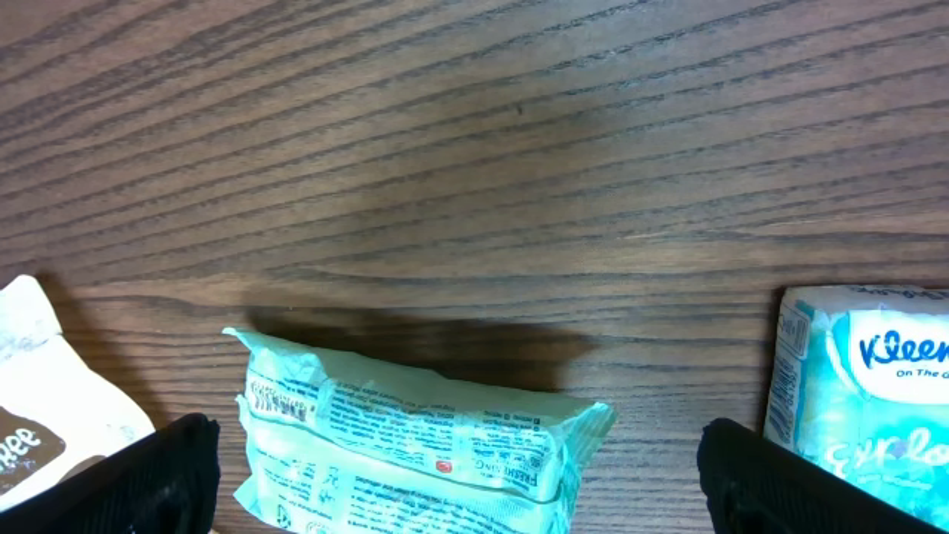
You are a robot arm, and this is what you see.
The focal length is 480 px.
(1) A bar sliding in from the left side of the image would reach which one last, the wipes pack seen at [393, 450] or the white barcode label seen at [786, 380]?
Options: the white barcode label | the wipes pack
Solution: the white barcode label
(2) Looking from the camera, where would a wedge on the wipes pack seen at [393, 450] stop it from drifting sideways into the packet seen at [70, 420], right or left?
Options: left | right
Solution: left
(3) Suppose the packet seen at [70, 420] gets towed away from the white barcode label seen at [786, 380]. Which side of the packet seen at [70, 420] is at the front, left or right?
Options: left | right
Solution: left
